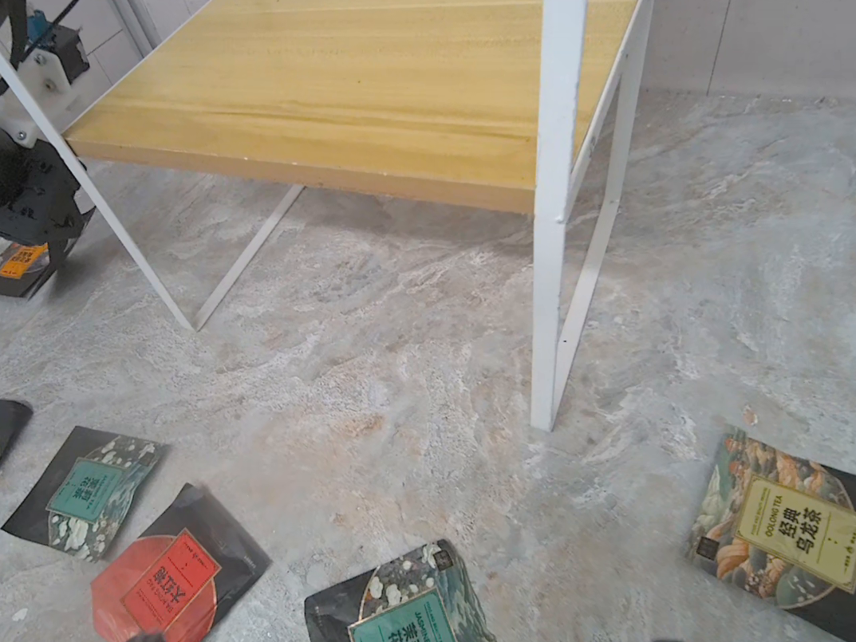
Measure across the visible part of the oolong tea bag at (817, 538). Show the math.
True size ~ 7.4 cm
Opposite edges: (791, 611), (842, 471)
Apparent size = sqrt((842 - 791)**2 + (611 - 471)**2) = 149 px
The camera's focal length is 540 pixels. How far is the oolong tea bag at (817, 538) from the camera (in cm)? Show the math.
Depth = focal length * true size / apparent size = 540 * 7.4 / 149 = 26.8 cm
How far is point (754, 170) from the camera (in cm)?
41.1
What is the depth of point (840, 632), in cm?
23.8
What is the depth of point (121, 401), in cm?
41.7
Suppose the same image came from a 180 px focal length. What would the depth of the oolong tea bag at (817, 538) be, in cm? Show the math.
Depth = focal length * true size / apparent size = 180 * 7.4 / 149 = 8.9 cm
